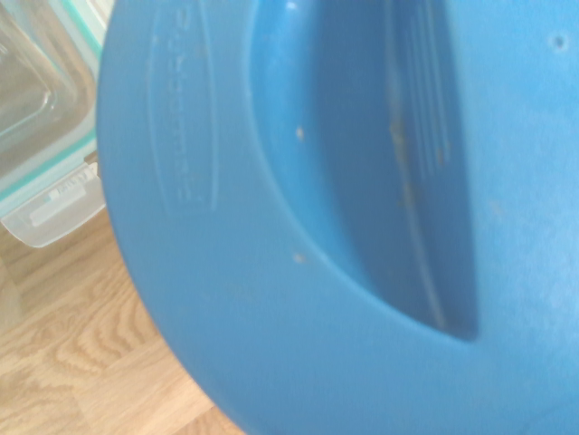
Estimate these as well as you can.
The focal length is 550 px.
I'd like to know which is nearer the camera: the spot at pixel <51, 275> or the spot at pixel <25, 125>. Answer: the spot at pixel <25, 125>
Let me know whether the spot at pixel <28, 286> is farther from the camera than 30 in. Answer: no
how far away is the spot at pixel <93, 156> from the camera in this shot Answer: roughly 10.7 in
please estimate depth for the spot at pixel <91, 301> Answer: roughly 12.6 in
